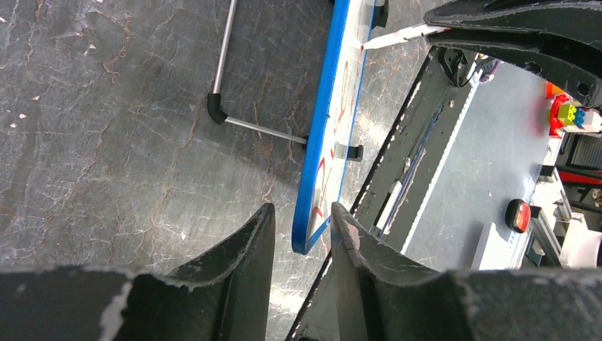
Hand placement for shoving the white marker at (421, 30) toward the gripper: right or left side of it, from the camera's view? right
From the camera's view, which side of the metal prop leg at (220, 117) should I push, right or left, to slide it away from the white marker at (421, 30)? right
